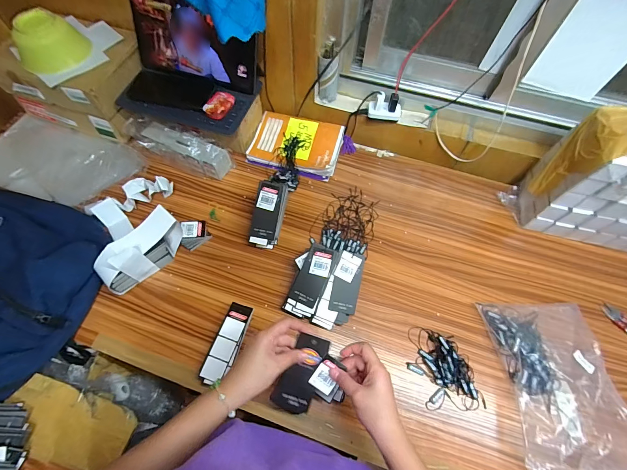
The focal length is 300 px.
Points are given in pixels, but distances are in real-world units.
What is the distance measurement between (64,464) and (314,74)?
81.3 centimetres

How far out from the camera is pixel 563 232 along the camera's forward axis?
24.73 inches

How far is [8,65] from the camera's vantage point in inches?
24.55

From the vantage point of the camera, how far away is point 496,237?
2.139ft

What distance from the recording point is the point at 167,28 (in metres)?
0.62

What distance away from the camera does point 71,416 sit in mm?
478

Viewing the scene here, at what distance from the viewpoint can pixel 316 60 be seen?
2.081 feet

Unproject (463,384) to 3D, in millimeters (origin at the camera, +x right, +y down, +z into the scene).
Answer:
(249, 249, 508)

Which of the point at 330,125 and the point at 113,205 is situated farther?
the point at 330,125

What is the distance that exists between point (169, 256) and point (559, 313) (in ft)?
2.45

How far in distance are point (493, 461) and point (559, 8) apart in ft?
2.37

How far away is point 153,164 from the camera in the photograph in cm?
68.1

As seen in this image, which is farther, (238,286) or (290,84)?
(290,84)

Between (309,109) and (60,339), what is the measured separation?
671mm

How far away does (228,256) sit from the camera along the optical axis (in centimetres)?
60.6

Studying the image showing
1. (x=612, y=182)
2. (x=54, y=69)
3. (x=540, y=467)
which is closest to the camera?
(x=540, y=467)

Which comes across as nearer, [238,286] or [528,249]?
[238,286]

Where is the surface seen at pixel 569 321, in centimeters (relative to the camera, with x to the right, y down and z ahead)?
(46.9, 15.9, 55.9)

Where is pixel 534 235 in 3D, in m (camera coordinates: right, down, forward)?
(0.471, 0.000, 0.649)

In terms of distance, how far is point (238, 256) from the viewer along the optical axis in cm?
60.6

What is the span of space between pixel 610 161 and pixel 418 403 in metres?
0.48

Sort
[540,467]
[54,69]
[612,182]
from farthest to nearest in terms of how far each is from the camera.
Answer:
[54,69]
[612,182]
[540,467]

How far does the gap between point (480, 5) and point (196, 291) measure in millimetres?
742
